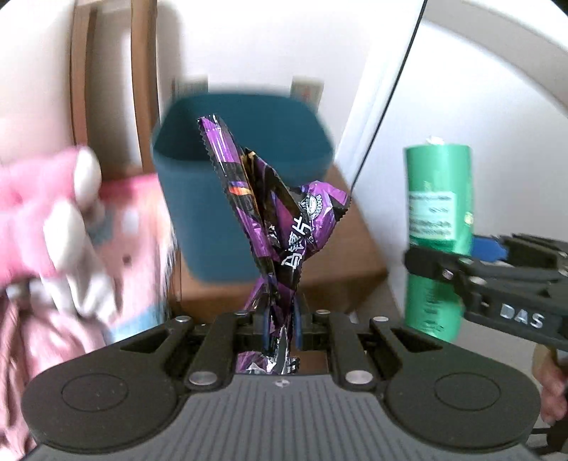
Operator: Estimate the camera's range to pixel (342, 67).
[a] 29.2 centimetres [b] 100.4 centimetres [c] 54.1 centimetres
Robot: c
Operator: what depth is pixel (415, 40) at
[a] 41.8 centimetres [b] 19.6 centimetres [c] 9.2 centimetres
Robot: a
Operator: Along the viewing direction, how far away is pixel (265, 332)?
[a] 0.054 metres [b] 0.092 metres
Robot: b
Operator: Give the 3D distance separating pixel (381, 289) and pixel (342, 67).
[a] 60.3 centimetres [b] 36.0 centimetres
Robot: a
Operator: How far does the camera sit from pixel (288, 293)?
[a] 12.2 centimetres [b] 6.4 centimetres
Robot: a
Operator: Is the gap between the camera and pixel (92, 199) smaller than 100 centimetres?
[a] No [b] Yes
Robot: b
